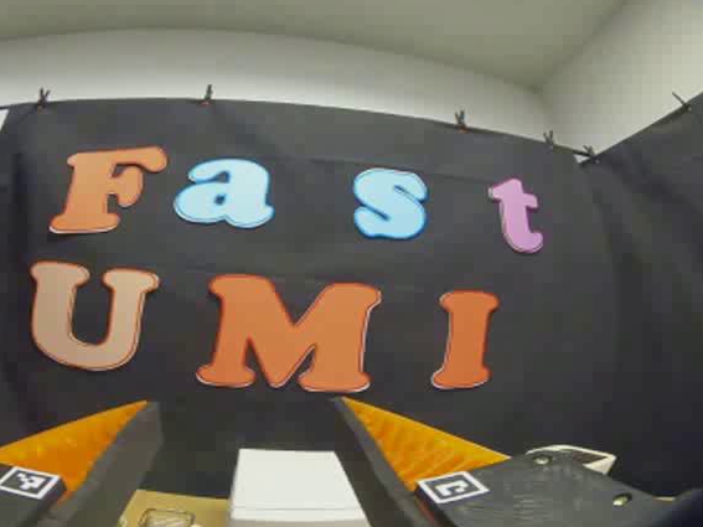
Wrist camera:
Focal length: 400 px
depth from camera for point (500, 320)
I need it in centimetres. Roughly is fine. I'd say 88 centimetres.
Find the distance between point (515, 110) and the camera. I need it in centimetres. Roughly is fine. 214 centimetres or so.
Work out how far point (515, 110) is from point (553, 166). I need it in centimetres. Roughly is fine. It comes to 141 centimetres.
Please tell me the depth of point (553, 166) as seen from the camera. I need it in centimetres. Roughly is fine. Close to 102 centimetres.
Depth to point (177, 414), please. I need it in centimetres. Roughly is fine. That's 71 centimetres.
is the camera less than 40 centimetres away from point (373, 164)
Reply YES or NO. NO.
